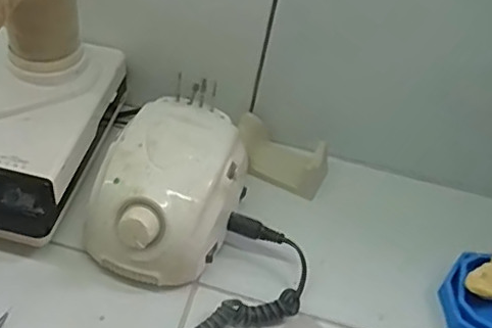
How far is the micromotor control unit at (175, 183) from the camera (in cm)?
46.4
